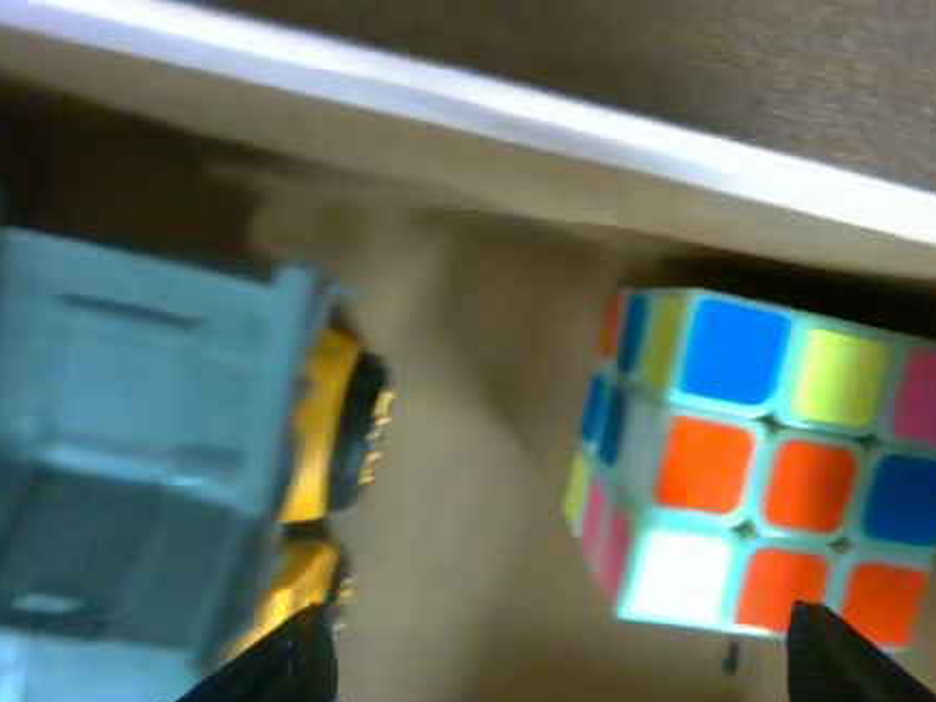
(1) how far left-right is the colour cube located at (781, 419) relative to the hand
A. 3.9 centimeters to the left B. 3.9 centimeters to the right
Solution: B
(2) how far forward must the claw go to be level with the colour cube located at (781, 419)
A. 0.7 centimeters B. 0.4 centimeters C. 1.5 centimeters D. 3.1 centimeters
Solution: D
